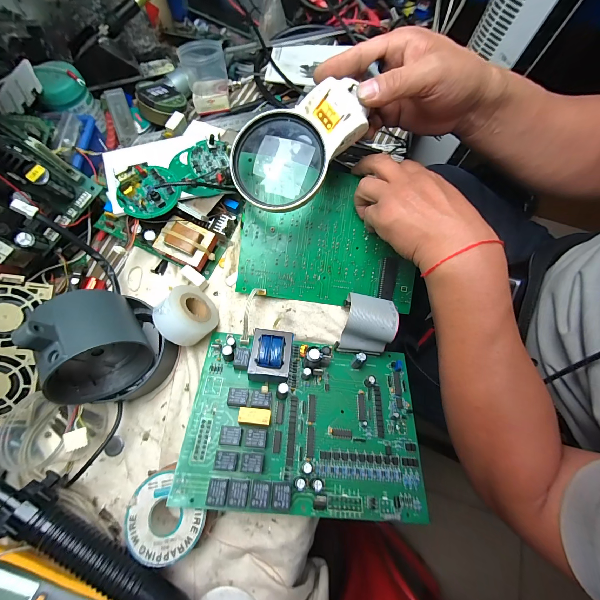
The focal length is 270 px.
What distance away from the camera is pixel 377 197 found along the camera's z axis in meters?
0.269

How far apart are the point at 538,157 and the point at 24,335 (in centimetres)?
51.1

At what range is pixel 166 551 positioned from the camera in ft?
0.726

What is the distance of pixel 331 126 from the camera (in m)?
0.253

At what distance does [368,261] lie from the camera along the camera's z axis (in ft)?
1.084

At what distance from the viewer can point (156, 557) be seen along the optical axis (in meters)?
0.220

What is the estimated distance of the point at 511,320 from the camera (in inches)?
8.47

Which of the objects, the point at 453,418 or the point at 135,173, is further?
the point at 135,173

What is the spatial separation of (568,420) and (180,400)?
1.385ft

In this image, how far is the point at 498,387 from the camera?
0.704 feet

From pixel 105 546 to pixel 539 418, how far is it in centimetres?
36.2

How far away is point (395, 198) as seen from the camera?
25.1 centimetres

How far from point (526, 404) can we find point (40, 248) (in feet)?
1.626

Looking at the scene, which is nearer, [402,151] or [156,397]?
[156,397]

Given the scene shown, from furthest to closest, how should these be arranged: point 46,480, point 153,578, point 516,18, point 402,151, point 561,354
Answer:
point 516,18
point 402,151
point 561,354
point 46,480
point 153,578

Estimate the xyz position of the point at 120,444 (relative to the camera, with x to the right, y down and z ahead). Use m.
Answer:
(-0.190, 0.152, 0.282)

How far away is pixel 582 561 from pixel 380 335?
19.8 centimetres

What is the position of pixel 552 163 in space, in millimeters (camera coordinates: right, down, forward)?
(283, -153, 299)

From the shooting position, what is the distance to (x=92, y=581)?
0.206m

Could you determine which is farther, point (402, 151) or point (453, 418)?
point (402, 151)

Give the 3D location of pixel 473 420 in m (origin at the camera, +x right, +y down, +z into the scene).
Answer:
(0.148, 0.103, 0.227)

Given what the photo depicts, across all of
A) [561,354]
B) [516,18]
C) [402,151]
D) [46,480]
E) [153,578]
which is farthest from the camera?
[516,18]

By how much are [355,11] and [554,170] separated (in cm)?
39.6
